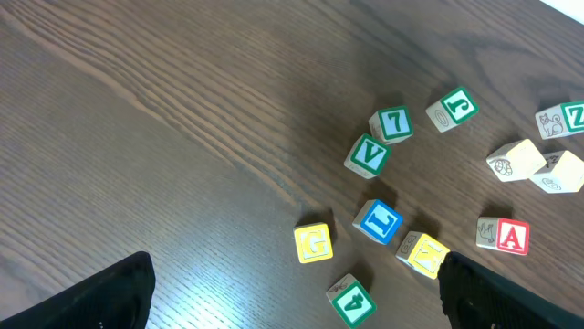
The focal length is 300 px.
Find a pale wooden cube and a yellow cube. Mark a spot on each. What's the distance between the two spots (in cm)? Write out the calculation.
Pale wooden cube: pixel (560, 119), depth ≈ 29.2 cm
Yellow cube: pixel (311, 234), depth ≈ 26.3 cm
Difference in the image plane ≈ 27.2 cm
Depth difference = 29.2 - 26.3 = 2.9 cm
Straight-line distance = √(difference in the image plane² + depth difference²) = √(27.2² + 2.9²) = 27.4 cm
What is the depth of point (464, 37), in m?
0.330
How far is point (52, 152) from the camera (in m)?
0.295
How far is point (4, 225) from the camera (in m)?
0.283
